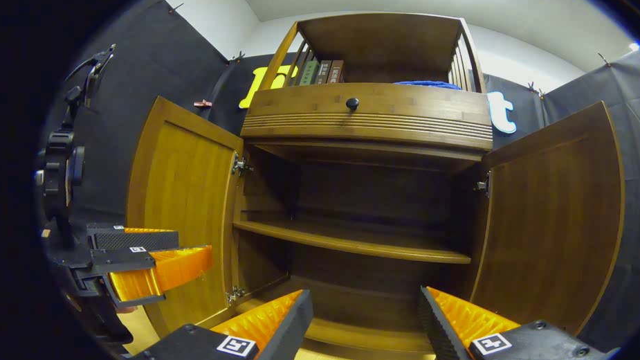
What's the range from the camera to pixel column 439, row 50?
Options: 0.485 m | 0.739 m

0.739 m

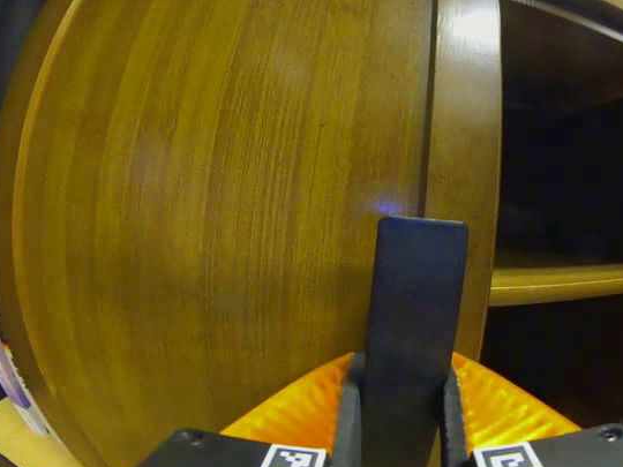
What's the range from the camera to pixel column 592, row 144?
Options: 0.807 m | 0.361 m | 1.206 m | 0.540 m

0.361 m

